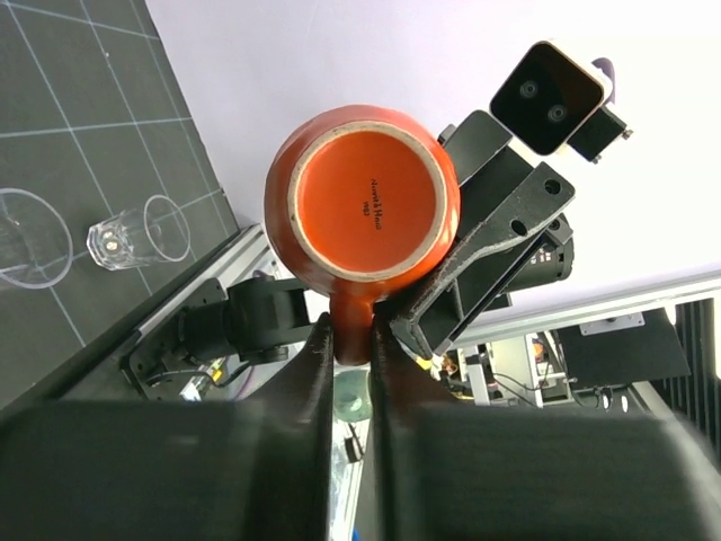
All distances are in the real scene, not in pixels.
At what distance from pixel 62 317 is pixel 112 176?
166 millimetres

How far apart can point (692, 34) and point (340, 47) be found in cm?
47.3

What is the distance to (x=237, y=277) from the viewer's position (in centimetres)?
65.2

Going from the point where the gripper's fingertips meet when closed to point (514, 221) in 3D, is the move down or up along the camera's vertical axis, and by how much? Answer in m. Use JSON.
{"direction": "up", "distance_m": 0.039}

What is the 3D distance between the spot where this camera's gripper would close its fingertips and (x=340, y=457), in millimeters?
794

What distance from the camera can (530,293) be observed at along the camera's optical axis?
2.539 feet

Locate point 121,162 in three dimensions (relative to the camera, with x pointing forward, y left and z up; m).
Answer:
(0.472, 0.258, 0.118)

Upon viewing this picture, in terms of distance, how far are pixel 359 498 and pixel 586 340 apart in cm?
56.7

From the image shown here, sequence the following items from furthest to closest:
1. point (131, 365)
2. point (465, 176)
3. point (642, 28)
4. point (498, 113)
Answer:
point (642, 28)
point (131, 365)
point (498, 113)
point (465, 176)

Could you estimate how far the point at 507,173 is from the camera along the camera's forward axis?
20.4 cm

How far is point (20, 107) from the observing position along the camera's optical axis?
368mm

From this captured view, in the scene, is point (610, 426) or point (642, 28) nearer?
point (610, 426)

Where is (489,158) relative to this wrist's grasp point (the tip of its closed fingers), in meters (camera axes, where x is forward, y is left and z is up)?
(0.044, -0.059, 0.068)

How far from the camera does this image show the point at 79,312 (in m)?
0.377

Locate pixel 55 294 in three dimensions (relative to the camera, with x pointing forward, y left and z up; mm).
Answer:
(360, 252, -18)

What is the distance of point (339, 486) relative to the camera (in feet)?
2.703

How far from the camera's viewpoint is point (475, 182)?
0.205 metres

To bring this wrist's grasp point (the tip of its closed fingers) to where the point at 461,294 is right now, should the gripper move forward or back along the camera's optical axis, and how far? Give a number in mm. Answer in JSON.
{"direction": "forward", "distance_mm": 43}

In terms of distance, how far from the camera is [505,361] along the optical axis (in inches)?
34.79

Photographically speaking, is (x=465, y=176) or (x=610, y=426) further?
(x=465, y=176)

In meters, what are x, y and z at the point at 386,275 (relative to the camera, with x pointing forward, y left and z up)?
(0.115, -0.007, -0.001)

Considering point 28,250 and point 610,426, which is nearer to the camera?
point 610,426

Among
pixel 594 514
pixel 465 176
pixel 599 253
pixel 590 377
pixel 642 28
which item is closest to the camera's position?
pixel 594 514

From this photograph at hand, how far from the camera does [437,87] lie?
64.1cm

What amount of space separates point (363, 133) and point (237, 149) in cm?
64.9

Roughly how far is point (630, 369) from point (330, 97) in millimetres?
766

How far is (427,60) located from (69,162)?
0.472 meters
